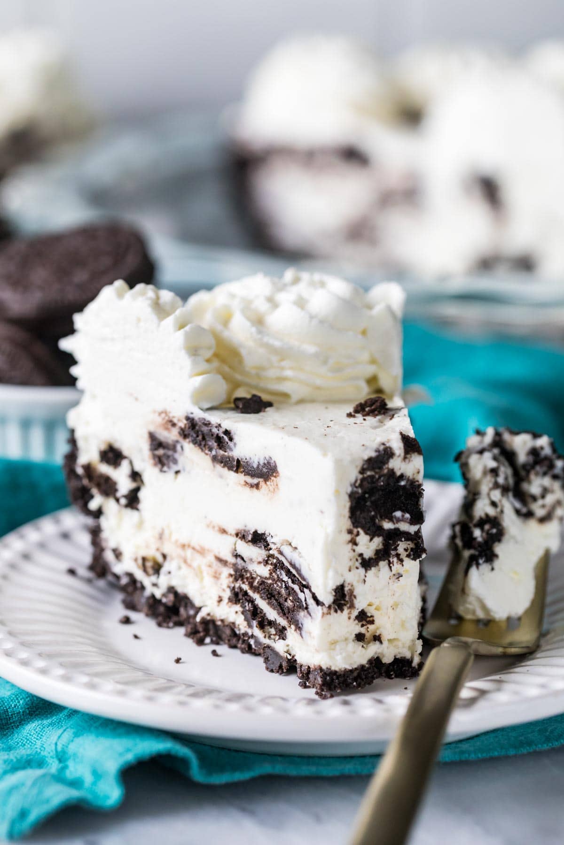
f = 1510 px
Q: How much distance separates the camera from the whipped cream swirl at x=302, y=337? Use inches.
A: ~13.5 inches.
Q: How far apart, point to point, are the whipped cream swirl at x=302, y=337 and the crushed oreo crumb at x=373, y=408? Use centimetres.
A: ~2.7 centimetres.
